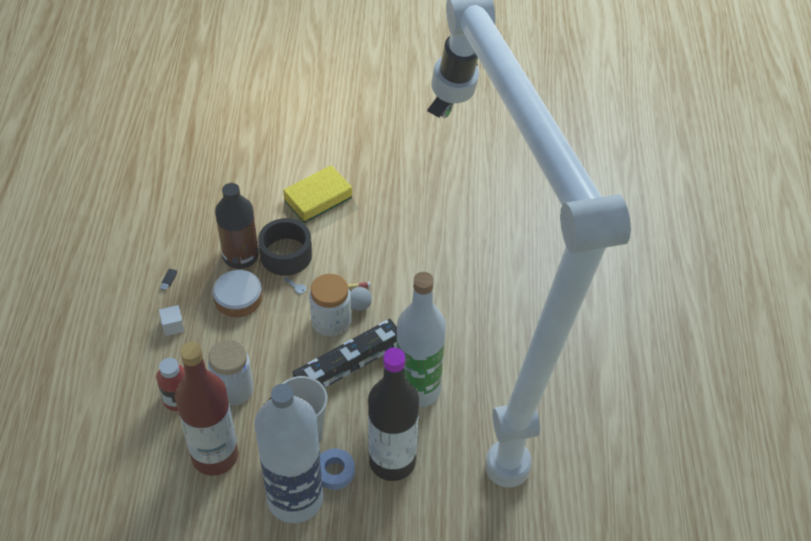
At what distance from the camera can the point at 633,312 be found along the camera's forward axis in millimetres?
2065

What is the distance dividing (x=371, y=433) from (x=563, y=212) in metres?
0.659

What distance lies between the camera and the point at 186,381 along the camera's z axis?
1.687 meters

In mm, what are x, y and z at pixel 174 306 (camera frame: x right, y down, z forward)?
(-399, 62, 2014)

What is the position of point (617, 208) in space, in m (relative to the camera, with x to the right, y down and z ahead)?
(0.219, -0.064, 1.205)

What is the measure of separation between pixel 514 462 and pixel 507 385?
0.607 feet

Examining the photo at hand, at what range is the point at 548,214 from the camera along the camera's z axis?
220.1 cm

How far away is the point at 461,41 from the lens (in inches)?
66.65

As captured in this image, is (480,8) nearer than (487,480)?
Yes

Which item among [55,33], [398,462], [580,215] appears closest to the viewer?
[580,215]

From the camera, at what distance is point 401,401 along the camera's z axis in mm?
1693

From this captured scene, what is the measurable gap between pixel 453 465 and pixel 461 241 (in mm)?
464

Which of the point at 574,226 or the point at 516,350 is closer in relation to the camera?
the point at 574,226

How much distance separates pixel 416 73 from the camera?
2.428 m

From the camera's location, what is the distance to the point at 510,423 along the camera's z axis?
1.717 metres

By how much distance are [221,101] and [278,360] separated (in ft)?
2.108

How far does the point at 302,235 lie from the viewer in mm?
2124
